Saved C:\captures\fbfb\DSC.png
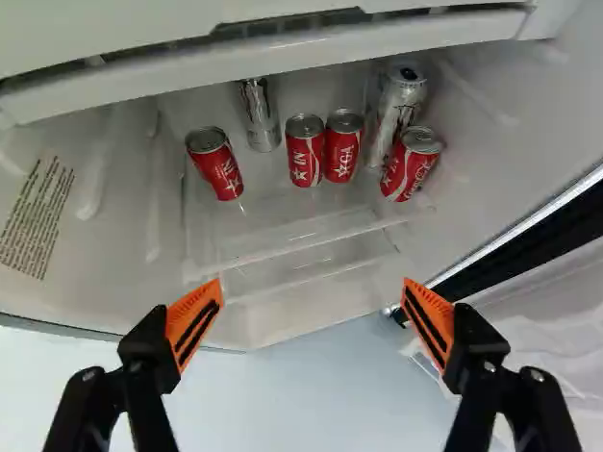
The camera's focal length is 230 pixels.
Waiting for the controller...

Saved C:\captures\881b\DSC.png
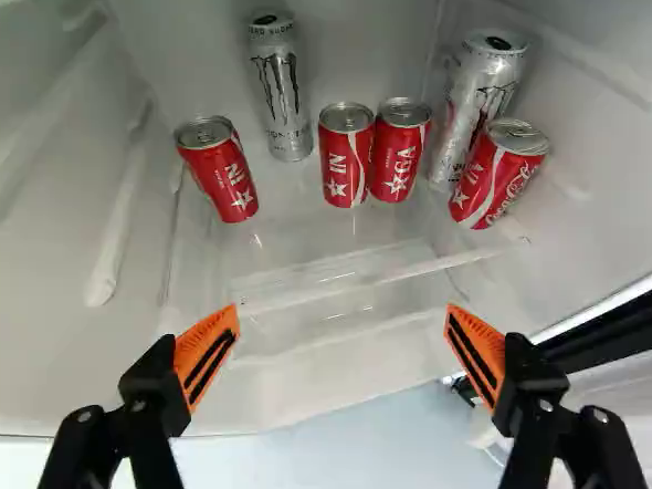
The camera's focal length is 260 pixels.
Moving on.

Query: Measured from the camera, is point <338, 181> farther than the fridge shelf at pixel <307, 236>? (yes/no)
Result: no
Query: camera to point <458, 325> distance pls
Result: roughly 15.5 cm
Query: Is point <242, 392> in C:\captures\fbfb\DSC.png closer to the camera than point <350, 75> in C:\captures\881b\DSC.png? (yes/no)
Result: no
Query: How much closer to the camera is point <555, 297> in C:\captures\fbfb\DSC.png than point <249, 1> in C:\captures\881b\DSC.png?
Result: 7.7 cm
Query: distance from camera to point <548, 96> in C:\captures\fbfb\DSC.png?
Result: roughly 18.6 cm
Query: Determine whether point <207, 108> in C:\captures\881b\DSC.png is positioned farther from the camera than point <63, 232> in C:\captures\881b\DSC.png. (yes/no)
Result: yes
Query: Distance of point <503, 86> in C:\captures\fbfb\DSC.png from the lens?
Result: roughly 22.0 cm
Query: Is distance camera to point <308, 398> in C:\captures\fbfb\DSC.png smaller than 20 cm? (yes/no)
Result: no
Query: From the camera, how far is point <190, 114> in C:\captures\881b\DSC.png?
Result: roughly 36.7 cm
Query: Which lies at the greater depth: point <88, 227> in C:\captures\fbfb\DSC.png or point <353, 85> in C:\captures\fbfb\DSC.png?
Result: point <353, 85> in C:\captures\fbfb\DSC.png
